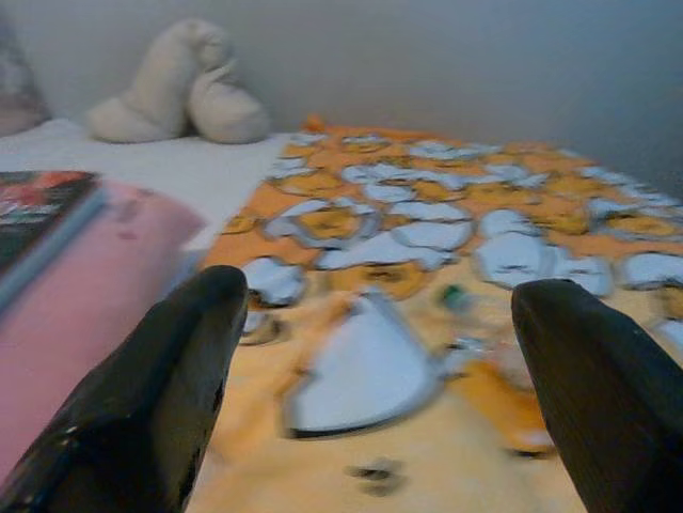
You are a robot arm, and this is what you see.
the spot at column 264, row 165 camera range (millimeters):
941
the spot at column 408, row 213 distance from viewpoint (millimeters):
699
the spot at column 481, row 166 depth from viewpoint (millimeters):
959
